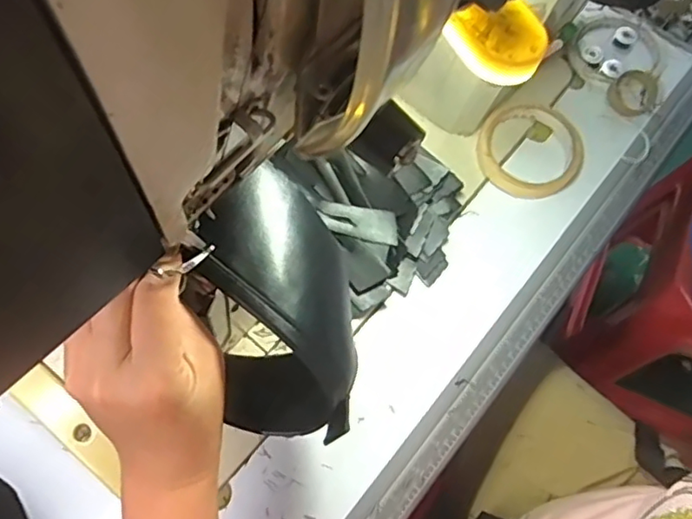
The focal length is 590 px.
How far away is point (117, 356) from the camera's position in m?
0.253

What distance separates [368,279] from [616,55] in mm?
339

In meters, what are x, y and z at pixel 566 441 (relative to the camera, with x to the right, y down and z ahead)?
(0.207, 0.170, 0.555)

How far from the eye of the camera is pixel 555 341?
3.304ft

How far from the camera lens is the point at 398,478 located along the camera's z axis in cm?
43.4

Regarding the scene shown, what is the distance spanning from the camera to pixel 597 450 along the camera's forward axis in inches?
21.35

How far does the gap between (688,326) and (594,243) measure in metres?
0.338

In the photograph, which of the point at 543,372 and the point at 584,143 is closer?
the point at 584,143

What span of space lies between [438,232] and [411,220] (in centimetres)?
2.8

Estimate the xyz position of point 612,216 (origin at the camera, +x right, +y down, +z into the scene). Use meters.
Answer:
(0.235, -0.038, 0.523)

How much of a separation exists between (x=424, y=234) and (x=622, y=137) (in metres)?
0.216

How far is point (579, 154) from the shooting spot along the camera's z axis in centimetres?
52.2

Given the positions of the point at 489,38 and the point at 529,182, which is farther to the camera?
the point at 529,182

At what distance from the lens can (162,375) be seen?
9.93 inches

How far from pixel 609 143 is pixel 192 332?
16.52 inches

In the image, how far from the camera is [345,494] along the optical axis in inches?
16.64

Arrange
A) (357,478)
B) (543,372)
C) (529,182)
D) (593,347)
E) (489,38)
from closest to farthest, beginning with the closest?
(489,38) → (357,478) → (529,182) → (543,372) → (593,347)

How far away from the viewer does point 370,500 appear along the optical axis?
1.392 ft

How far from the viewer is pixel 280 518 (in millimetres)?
418

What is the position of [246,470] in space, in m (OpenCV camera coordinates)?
(-0.072, 0.153, 0.429)

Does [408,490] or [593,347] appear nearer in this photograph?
[408,490]

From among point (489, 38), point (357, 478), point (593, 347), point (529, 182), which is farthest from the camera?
point (593, 347)

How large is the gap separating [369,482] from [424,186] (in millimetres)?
227
